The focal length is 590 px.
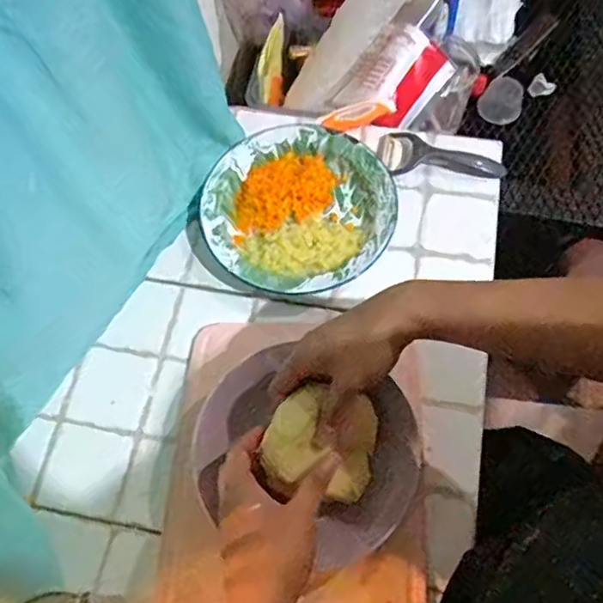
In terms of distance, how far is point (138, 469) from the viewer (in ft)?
1.87

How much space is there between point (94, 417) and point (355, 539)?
28.1 cm

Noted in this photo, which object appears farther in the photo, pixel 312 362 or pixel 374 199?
pixel 374 199

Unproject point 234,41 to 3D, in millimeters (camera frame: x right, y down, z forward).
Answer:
(-93, -363, 820)

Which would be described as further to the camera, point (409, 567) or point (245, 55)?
point (245, 55)

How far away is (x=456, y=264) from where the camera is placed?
2.094ft

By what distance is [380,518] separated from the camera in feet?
1.71

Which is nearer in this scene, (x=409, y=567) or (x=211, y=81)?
(x=409, y=567)

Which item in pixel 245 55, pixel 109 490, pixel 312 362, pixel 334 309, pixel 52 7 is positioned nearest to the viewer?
pixel 52 7

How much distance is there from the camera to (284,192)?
66.9 cm

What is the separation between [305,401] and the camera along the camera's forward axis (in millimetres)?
502

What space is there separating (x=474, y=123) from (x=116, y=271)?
66.4 centimetres

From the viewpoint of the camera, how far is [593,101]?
0.98 metres

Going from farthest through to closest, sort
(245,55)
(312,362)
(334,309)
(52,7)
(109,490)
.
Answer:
(245,55)
(334,309)
(109,490)
(312,362)
(52,7)

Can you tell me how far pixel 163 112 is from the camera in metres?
0.57

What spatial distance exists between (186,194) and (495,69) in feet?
1.97

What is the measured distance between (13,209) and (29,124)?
0.170 ft

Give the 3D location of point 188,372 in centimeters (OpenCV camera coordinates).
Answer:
(-11.6, 7.3, 60.4)

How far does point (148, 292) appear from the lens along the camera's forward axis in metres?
0.64

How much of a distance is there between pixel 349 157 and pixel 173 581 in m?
0.47

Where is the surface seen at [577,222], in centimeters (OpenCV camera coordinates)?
(40.8, -11.7, 86.8)

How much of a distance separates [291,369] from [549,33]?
798 millimetres

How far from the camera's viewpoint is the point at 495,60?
3.182 feet
